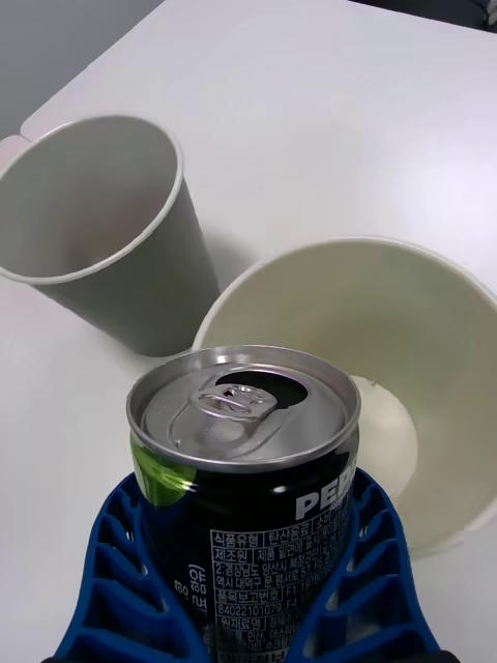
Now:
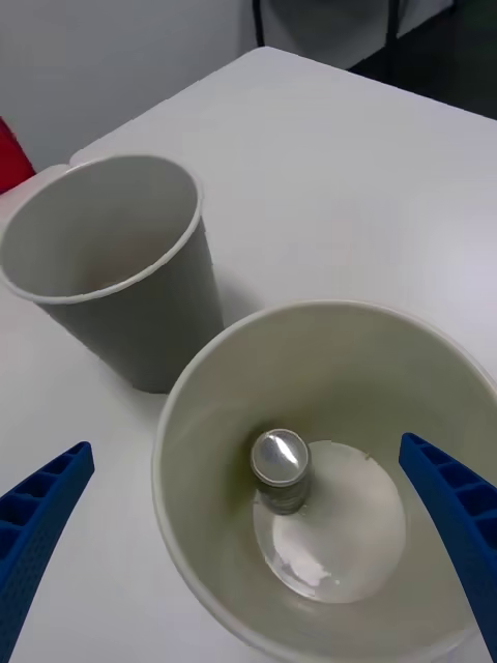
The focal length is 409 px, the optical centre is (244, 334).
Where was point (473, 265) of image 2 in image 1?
[453, 184]
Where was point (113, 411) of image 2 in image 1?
[123, 379]
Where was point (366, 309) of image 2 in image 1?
[365, 243]
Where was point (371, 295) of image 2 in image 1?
[356, 228]
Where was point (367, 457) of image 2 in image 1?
[373, 383]
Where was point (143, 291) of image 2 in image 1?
[140, 257]
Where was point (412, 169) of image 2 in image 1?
[381, 91]
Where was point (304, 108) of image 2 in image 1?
[261, 37]
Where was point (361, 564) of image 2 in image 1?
[381, 479]
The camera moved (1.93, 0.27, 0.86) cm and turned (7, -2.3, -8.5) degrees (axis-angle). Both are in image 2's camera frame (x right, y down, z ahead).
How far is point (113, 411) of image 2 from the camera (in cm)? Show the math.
In image 1: (123, 379)
Lens distortion: small
Corrected for the turn = (123, 379) rotated by (-7, 2.3, 8.5) degrees = (130, 412)
Parallax in x = 130 - 113 = 17 px
Pixels from centre = 130 - 244 = -114 px
Depth = (focal length × move right - pixels from centre × move ahead) / parallax = (409 × 1.93 - (-114) × 0.86) / 17 = (789.37 - (-98.04)) / 17 = 887.41 / 17 = 52.2 cm
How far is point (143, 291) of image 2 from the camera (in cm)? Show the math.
In image 1: (140, 257)
Lens distortion: small
Corrected for the turn = (140, 257) rotated by (-7, 2.3, 8.5) degrees = (167, 295)
Parallax in x = 167 - 143 = 24 px
Pixels from centre = 167 - 244 = -77 px
Depth = (focal length × move right - pixels from centre × move ahead) / parallax = (409 × 1.93 - (-77) × 0.86) / 24 = (789.37 - (-66.22)) / 24 = 855.59 / 24 = 35.6 cm
